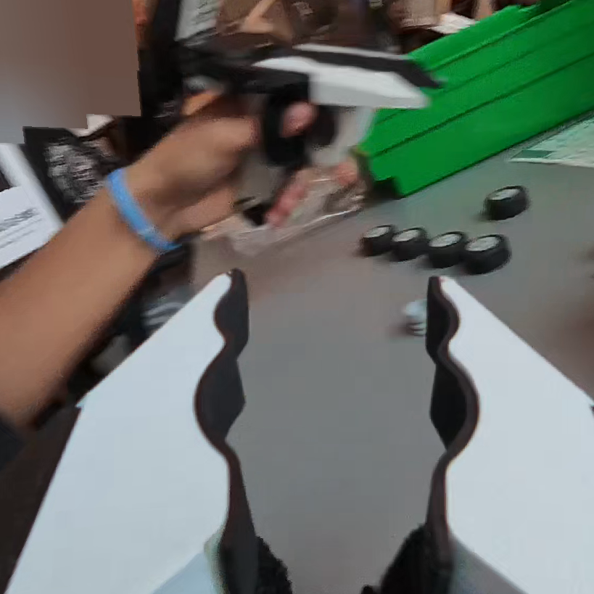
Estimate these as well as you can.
In this picture, how far from the camera is the spot at pixel column 419, row 8?
a: 248.9 cm b: 65.3 cm c: 127.5 cm
c
How far does the spot at pixel column 527, row 27 lie from the point of view of this shot?
a: 26.8 cm b: 13.7 cm c: 52.6 cm d: 7.0 cm
c
The spot at pixel column 212, row 384: how much farther than the spot at pixel column 537, row 506?
a: 2.8 cm b: 4.9 cm
a
